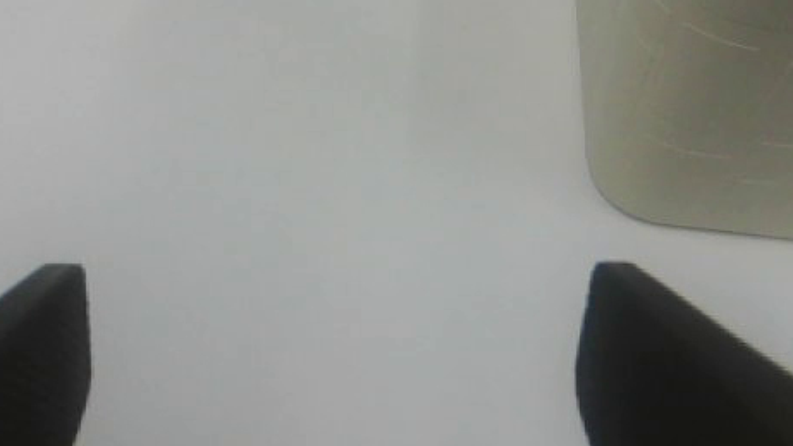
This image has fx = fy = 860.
how much to nudge the hand left or right for the beige bin located at (730, 28)
Report lengths in meters. Number only. Use signs: + is right.
Answer: +0.136
How much approach distance remains between the fingertips and the beige bin located at (730, 28) in meters? Number only.
Answer: 0.175
